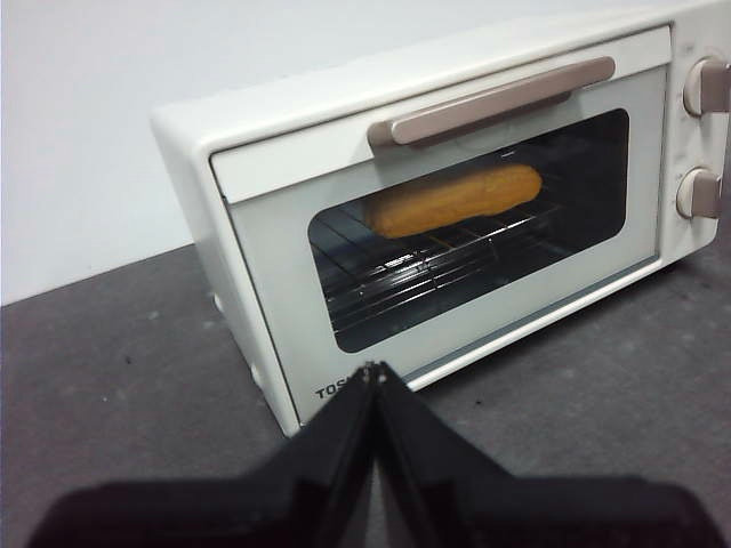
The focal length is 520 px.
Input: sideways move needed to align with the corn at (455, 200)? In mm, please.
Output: That's 56 millimetres to the right.
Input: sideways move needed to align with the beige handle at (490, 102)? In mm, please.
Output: That's 53 millimetres to the right.
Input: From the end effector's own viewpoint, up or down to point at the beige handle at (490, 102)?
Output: Up in the wrist-cam view.
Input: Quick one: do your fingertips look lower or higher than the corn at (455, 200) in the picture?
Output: The fingertips are lower in the picture.
